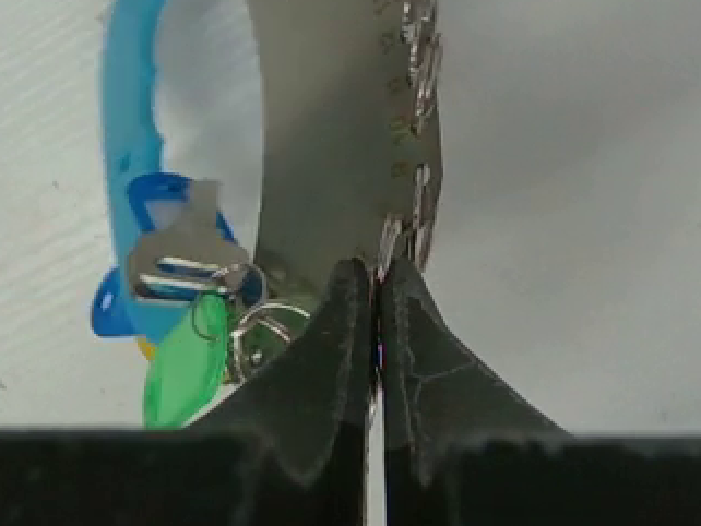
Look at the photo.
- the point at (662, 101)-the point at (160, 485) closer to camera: The point at (160, 485)
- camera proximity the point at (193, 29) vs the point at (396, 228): The point at (396, 228)
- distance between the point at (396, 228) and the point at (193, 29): 0.16 meters
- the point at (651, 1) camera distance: 0.28 meters
